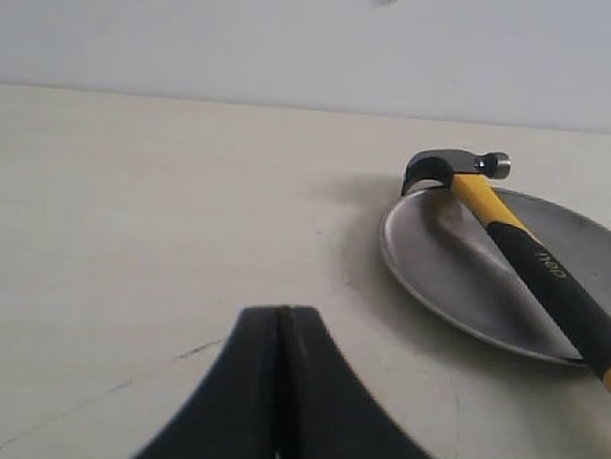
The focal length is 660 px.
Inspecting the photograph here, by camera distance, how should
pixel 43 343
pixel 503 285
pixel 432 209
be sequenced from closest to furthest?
1. pixel 43 343
2. pixel 503 285
3. pixel 432 209

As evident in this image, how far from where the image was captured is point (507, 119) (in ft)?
2.39

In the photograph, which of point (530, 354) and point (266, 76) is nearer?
point (530, 354)

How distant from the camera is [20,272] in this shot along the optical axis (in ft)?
1.39

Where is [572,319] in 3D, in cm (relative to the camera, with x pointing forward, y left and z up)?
(37.6, -14.5, -4.8)

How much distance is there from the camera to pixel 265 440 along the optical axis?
0.08 meters

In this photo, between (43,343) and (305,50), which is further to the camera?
(305,50)

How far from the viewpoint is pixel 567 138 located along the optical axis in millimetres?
714

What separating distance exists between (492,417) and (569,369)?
0.237 ft

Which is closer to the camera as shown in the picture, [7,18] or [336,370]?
[336,370]

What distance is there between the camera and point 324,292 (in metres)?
0.45

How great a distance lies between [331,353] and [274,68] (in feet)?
1.97

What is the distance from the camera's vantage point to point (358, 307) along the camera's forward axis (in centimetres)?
43.7

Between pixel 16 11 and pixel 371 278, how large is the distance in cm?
42.8

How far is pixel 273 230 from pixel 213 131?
170 mm

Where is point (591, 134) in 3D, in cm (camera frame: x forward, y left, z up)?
(73.1, -30.9, 10.4)

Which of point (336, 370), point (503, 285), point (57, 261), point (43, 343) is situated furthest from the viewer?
point (503, 285)

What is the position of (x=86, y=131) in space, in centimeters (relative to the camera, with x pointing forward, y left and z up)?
(59.3, 19.9, 8.9)

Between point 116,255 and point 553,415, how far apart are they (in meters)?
0.28

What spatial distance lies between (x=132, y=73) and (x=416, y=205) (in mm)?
327

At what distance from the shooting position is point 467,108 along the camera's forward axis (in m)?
0.72

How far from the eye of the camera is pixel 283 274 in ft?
1.49

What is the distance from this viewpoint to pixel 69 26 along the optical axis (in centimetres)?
62.6
